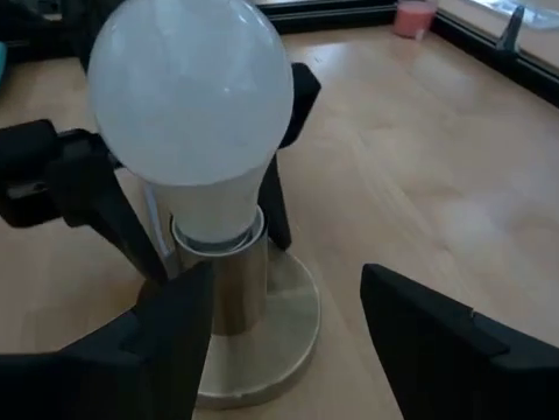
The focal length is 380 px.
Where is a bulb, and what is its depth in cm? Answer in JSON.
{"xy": [190, 70], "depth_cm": 9.7}
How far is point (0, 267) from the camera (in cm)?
23.8
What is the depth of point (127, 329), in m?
0.07
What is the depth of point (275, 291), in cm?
21.1
